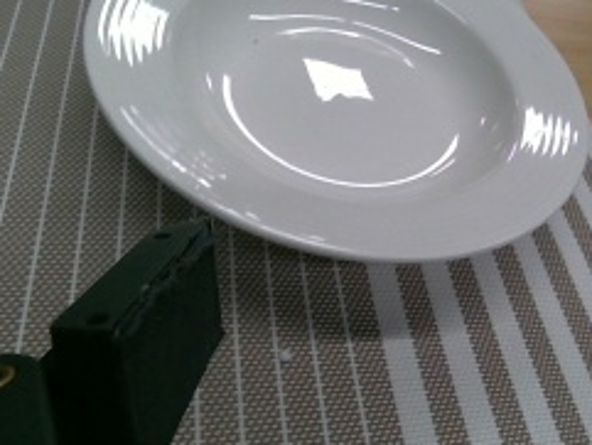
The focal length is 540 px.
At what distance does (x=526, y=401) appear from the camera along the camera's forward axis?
0.180m

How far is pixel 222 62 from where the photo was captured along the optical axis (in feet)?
0.803

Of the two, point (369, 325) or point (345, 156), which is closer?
point (369, 325)

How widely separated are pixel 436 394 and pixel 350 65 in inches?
6.47

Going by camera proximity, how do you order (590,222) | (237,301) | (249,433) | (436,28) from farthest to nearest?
(436,28) → (590,222) → (237,301) → (249,433)

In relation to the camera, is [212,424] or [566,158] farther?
[566,158]

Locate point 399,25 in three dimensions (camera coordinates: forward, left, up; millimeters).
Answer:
(275, -55, 104)

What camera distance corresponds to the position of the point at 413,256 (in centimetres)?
16.4

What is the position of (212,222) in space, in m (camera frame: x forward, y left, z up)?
(0.207, 0.030, 0.000)

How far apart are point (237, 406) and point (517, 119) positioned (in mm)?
163

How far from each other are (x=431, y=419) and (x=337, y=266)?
6.4 cm

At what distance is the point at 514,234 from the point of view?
0.574 feet

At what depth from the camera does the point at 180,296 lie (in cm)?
7.8

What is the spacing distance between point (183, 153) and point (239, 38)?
9.7cm

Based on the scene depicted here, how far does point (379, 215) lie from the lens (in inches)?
7.11

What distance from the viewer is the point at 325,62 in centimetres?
26.3

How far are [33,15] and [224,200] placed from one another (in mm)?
157

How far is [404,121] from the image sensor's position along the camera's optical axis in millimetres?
252

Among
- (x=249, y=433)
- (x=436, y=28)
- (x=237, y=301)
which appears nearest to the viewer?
(x=249, y=433)

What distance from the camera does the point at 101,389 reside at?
0.067 m

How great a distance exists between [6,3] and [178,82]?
0.109 metres

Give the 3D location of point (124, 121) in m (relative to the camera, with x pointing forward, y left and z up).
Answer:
(0.181, 0.054, 0.033)

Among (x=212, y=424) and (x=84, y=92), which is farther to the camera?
(x=84, y=92)
